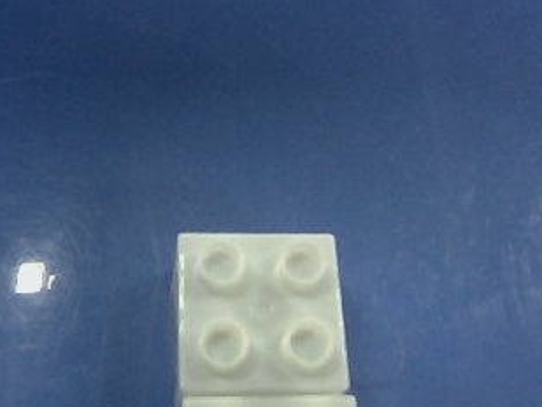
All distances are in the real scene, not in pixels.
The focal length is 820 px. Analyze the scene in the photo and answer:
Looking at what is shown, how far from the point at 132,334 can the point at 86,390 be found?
15 millimetres

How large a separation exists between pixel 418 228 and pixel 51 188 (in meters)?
0.085

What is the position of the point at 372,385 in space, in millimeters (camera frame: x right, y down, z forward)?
(21, 39, 174)

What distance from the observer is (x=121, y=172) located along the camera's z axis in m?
0.188

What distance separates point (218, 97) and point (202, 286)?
60mm

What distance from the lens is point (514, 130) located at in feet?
0.684

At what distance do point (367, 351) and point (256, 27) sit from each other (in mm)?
88

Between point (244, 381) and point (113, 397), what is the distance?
3.2 centimetres

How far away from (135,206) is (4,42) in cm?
5.5

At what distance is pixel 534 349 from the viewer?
184 mm

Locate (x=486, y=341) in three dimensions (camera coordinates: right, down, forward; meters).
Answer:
(0.047, 0.030, 0.183)

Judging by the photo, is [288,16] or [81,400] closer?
[81,400]

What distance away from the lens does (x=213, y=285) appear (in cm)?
15.6

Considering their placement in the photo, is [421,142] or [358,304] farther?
[421,142]

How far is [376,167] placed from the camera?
19.8 centimetres

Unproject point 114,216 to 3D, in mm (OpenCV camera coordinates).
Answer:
(-35, 3, 183)

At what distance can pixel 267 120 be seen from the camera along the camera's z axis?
0.654 ft

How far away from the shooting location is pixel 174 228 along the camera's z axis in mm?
184

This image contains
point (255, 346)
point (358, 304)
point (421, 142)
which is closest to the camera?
point (255, 346)

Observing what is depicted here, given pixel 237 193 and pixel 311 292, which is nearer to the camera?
pixel 311 292

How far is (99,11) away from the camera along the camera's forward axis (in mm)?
206

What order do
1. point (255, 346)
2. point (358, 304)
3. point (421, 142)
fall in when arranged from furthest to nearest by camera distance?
point (421, 142) > point (358, 304) > point (255, 346)

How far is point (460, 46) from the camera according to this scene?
0.218 m
